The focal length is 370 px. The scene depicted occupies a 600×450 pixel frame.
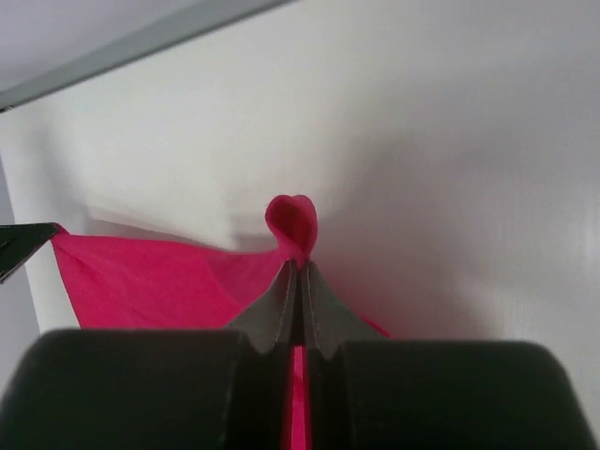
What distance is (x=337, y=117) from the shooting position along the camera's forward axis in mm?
257

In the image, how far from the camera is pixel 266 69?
11.43 inches

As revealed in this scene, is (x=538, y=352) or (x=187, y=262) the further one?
(x=187, y=262)

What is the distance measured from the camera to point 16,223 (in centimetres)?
60.4

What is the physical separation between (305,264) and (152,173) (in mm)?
308

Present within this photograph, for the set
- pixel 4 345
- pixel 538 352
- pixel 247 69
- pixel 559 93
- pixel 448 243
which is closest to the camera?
pixel 538 352

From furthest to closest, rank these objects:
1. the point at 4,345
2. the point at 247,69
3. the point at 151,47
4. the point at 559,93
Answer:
the point at 4,345
the point at 151,47
the point at 247,69
the point at 559,93

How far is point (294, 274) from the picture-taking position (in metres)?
0.12

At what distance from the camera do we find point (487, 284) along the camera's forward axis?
0.21 m

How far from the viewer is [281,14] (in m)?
0.28

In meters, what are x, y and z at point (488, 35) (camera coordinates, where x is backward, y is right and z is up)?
(-0.198, 0.101, 0.103)

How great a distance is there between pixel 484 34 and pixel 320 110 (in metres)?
0.11

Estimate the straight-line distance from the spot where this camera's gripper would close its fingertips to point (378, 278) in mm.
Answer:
113

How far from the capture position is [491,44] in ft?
0.65

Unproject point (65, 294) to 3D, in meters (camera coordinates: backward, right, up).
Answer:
(-0.555, -0.361, -0.107)

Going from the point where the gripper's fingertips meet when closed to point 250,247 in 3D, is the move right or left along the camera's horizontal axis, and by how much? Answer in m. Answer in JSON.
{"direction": "left", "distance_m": 0.043}

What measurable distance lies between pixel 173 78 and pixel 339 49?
7.05 inches

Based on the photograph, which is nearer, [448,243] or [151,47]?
[448,243]

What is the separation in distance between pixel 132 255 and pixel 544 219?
1.183ft

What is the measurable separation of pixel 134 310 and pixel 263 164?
8.35 inches

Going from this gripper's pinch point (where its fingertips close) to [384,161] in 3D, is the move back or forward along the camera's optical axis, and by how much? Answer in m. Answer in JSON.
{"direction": "forward", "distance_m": 0.085}

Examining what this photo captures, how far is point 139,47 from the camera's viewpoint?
0.38 metres

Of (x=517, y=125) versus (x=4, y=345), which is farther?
(x=4, y=345)

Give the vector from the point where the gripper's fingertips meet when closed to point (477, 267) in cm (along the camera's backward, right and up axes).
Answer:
(-6.0, 10.2, -0.7)

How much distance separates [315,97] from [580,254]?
0.19 metres

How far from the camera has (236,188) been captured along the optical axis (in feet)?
1.07

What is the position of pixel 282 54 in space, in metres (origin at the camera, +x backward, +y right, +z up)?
(-0.280, -0.015, 0.130)
